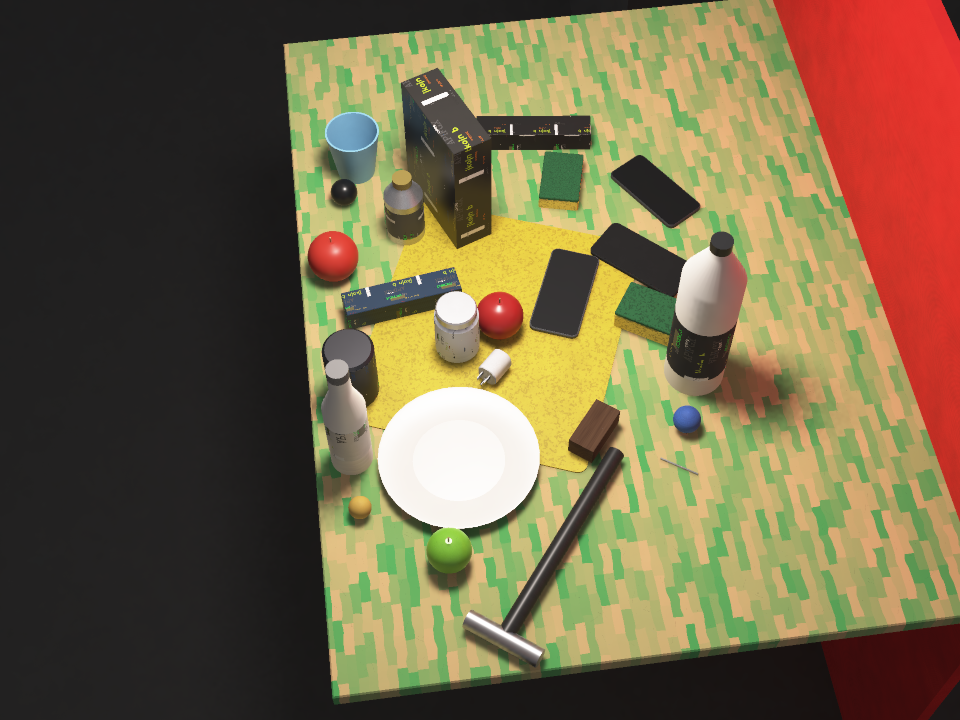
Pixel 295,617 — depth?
2.67 metres.
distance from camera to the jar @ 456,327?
1.97 metres.
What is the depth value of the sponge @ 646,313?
2.06 metres.
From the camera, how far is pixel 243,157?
3.32 metres.
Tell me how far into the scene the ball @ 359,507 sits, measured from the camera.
1.89 metres.
